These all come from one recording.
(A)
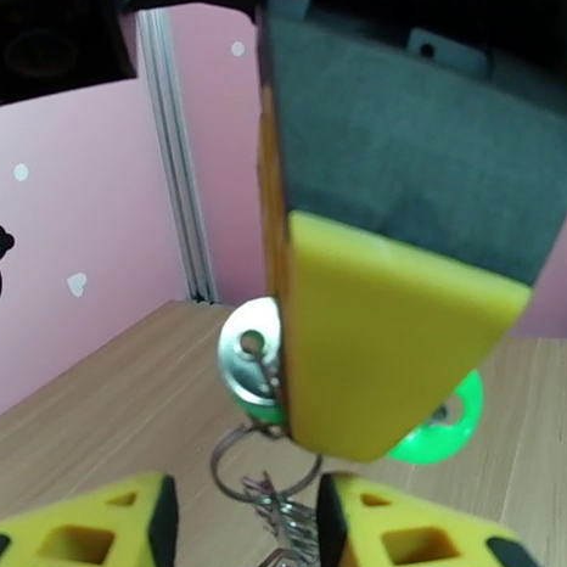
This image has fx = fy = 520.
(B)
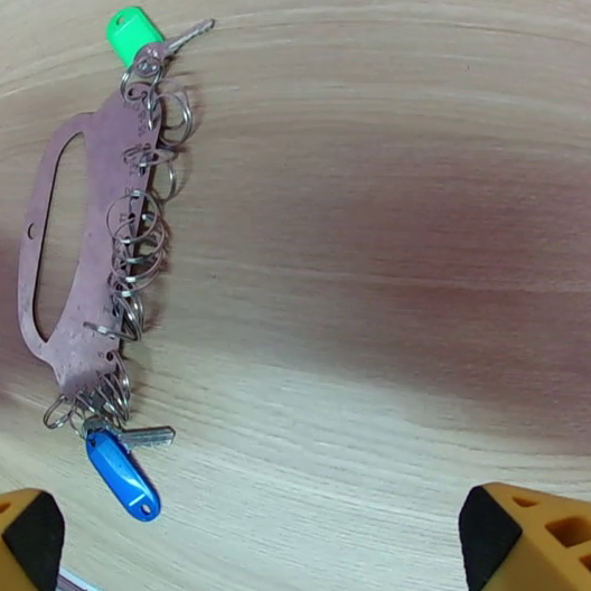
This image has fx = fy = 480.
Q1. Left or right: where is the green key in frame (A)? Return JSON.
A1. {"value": "right"}

